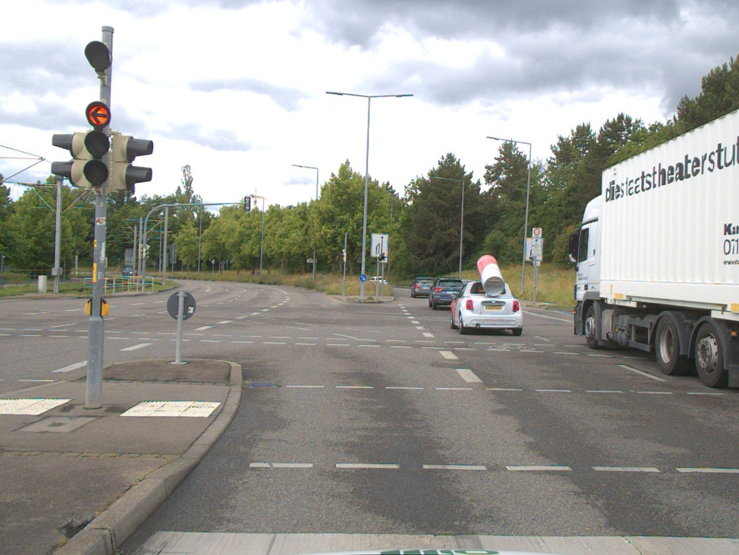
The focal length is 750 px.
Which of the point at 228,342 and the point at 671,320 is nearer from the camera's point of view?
the point at 671,320

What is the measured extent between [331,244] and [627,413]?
54.3 meters

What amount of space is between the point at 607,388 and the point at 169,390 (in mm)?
5811

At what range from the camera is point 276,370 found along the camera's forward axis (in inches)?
459

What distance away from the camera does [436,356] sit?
14.1m

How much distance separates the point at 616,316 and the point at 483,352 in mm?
2786

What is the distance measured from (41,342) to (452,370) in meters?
9.07

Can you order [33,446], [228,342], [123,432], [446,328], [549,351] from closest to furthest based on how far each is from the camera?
[33,446] < [123,432] < [549,351] < [228,342] < [446,328]

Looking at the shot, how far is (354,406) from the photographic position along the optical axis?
8606 millimetres

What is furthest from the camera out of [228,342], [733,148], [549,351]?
[228,342]

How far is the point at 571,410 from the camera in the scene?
8.54 m

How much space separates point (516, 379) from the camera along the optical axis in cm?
1105

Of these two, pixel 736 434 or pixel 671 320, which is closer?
pixel 736 434

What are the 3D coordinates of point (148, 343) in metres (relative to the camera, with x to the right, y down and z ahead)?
(-4.65, 1.32, 15.91)

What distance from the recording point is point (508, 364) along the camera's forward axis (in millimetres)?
12860

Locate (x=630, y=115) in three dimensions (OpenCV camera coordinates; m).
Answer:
(24.74, -14.62, 69.80)

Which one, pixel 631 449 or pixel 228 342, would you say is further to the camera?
pixel 228 342

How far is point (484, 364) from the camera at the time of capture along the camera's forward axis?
12.9m

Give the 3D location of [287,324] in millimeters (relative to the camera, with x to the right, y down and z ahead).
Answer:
(-2540, 1386, 23199)

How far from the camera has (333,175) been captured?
62.9 m

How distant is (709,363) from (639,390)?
180 centimetres

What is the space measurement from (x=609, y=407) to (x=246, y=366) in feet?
18.7

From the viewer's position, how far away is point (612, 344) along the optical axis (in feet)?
50.6
